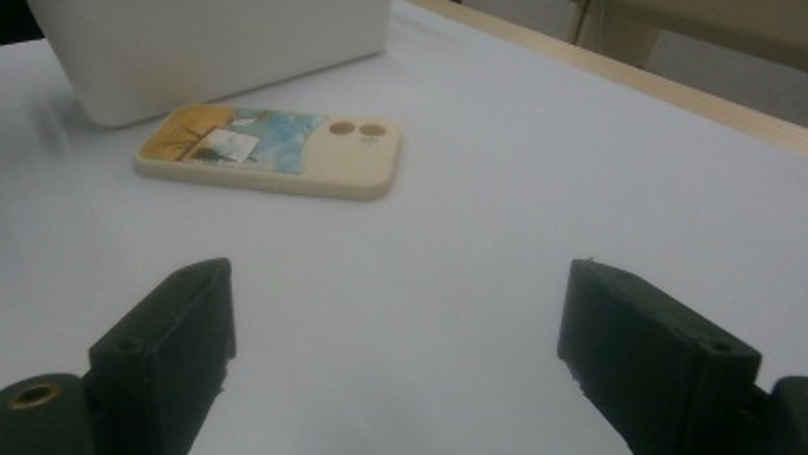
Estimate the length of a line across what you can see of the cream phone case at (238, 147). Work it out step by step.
Physical size ≈ 16.6 cm
Endpoints: (147, 140), (397, 161)
Size in pixels = √((397 - 147)² + (161 - 140)²) = 251 px
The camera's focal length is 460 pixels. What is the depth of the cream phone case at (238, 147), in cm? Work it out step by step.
Distance from the camera = focal length · physical size / size in pixels = 460 · 16.6 / 251 = 30.4 cm
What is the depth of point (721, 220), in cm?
26.8
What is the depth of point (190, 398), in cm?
7.5
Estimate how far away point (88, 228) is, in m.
0.259
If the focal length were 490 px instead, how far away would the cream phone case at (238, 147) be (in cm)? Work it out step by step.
Distance from the camera = focal length · physical size / size in pixels = 490 · 16.6 / 251 = 32.4 cm
